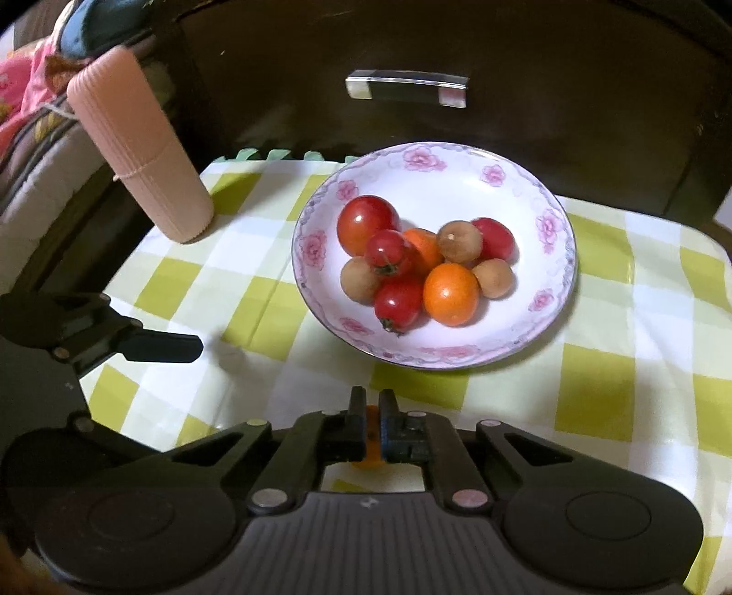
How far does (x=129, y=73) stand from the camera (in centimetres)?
14.5

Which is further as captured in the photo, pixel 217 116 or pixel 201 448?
pixel 217 116

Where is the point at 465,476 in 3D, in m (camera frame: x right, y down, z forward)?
(0.020, 0.033, 0.063)

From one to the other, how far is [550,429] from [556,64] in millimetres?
236

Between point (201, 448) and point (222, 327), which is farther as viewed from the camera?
point (222, 327)

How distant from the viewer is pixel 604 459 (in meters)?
0.154

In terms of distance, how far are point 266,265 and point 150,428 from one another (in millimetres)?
155

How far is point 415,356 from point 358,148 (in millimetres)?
220

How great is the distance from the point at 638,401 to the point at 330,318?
20.4cm

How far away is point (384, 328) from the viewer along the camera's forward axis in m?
0.204

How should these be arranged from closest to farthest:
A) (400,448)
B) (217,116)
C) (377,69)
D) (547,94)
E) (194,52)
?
1. (400,448)
2. (547,94)
3. (377,69)
4. (194,52)
5. (217,116)

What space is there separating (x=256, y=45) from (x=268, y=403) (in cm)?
30.0

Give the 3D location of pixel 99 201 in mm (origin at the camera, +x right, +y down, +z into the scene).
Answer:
(-298, -129, 271)

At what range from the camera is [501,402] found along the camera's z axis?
18.5 cm

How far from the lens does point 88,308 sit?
134 mm

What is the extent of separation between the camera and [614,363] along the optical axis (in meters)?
0.179

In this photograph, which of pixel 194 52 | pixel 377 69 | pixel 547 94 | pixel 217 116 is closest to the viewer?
pixel 547 94

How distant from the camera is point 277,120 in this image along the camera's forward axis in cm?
29.6

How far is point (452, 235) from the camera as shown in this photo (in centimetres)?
18.6

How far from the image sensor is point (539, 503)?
50 mm

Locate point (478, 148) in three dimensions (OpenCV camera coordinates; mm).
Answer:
(86, -134, 236)

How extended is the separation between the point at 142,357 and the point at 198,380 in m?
0.064

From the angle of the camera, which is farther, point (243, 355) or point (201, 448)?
point (243, 355)
